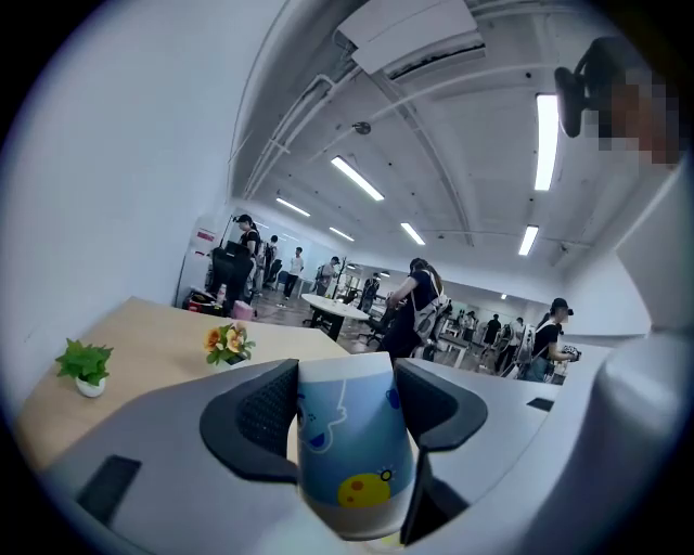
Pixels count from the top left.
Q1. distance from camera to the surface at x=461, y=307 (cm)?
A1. Roughly 490.5 centimeters from the viewpoint.

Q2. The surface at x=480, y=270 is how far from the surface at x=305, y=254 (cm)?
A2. 561.4 centimeters

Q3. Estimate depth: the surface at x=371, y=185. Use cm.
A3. I'd estimate 270.9 centimeters.

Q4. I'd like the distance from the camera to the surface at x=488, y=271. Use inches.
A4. Somewhere near 159.7 inches.

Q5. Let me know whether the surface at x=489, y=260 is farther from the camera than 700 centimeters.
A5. nope

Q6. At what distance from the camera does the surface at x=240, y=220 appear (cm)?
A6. Close to 218.5 centimeters.

